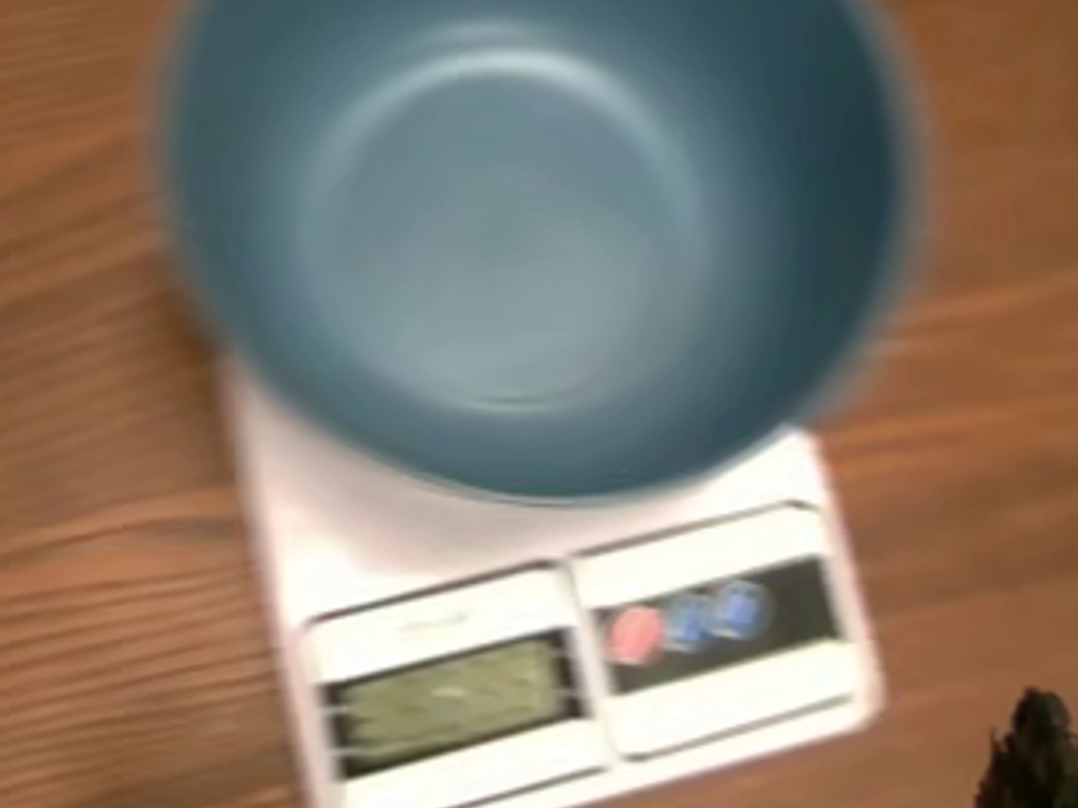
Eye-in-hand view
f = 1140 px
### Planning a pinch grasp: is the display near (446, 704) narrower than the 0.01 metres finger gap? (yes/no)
No

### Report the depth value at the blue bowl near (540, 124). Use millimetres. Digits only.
320

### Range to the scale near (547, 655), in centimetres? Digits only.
29.7

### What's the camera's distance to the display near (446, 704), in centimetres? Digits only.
29.2

